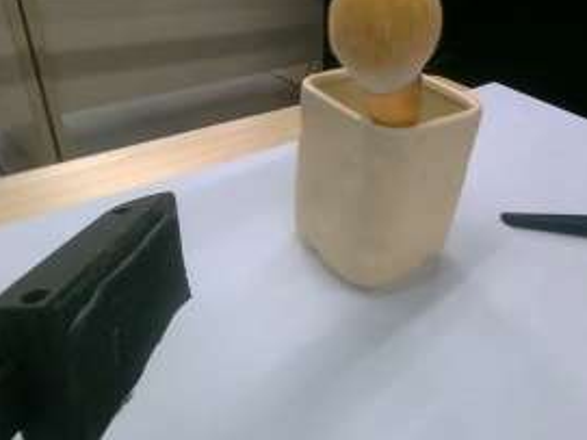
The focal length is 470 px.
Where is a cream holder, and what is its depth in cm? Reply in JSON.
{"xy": [382, 174], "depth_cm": 23.1}
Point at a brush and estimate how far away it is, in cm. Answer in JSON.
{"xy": [384, 5], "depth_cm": 16.7}
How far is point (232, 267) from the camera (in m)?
0.285
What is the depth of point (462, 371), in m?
0.239
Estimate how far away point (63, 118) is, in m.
1.434
